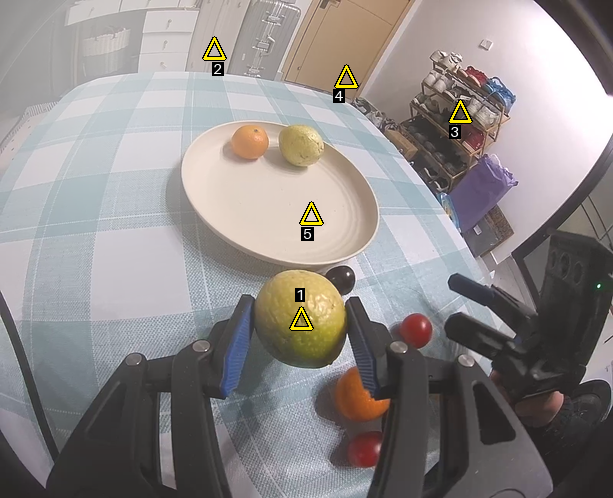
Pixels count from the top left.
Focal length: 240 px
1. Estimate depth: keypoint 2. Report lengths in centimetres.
105.6
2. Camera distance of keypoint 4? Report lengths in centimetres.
199.4
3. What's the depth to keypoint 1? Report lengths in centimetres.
9.5
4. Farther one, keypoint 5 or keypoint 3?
keypoint 3
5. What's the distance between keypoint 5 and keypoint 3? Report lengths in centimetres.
171.8
